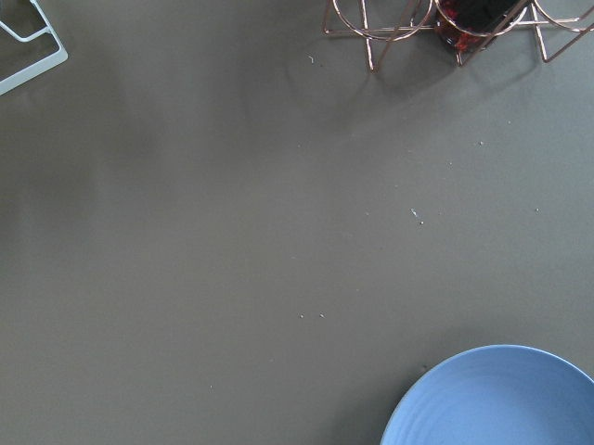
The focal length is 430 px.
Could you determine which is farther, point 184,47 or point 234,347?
point 184,47

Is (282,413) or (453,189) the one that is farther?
(453,189)

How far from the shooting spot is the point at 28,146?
381mm

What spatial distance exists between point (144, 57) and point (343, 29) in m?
0.19

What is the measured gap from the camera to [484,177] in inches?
15.97

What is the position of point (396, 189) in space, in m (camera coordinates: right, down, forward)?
(0.092, -0.033, 0.398)

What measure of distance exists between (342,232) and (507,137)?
0.18 m

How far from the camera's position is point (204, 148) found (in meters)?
0.39

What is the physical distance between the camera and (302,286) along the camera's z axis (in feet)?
1.25

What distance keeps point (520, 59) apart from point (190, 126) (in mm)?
327

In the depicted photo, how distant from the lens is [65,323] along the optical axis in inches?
14.29

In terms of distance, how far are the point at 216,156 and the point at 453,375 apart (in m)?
0.28

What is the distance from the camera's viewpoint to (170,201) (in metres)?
0.38

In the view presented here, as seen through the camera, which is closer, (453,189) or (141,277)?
(141,277)

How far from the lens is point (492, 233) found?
39.9 centimetres

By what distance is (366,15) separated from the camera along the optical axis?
419 mm

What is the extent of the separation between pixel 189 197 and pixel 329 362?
0.624 feet

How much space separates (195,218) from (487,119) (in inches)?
11.45

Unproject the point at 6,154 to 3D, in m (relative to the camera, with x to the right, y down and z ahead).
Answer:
(-0.257, -0.062, 0.379)

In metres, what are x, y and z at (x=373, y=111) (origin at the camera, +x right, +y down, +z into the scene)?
(0.072, -0.107, 0.407)

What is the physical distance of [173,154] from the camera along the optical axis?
0.39m
